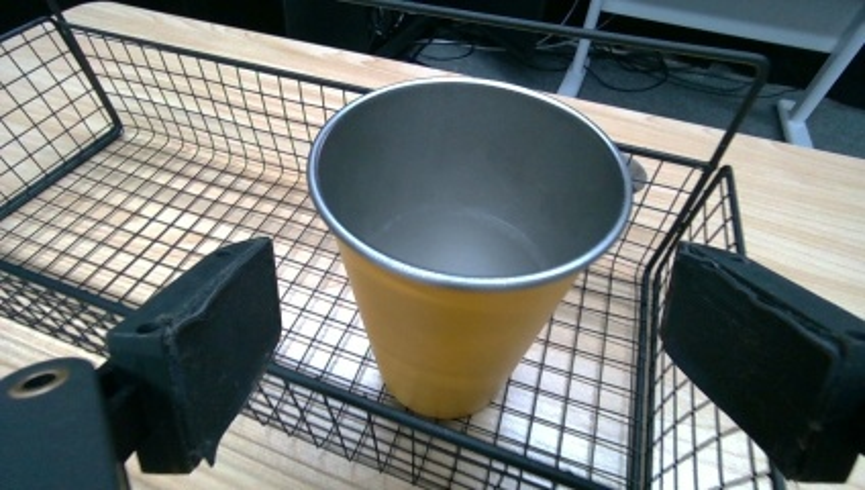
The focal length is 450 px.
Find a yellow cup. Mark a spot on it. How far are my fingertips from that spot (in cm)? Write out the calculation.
Where the fingertips would meet: at (466, 270), depth ≈ 11.2 cm
Yellow cup: at (460, 297), depth ≈ 9.7 cm
Ahead = object depth - fingertip depth = 9.7 - 11.2 = -1.5 cm
Right of the fingertips ≈ -0.3 cm
Down from the fingertips ≈ 0.5 cm
Total distance = √(ahead² + right² + down²) = √((-1.5)² + (-0.3)² + 0.5²) = 1.6 cm
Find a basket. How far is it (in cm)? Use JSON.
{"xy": [154, 205], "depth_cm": 26.8}
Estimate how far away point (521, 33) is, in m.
1.47
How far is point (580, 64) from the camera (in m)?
1.57
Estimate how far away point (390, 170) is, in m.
0.16
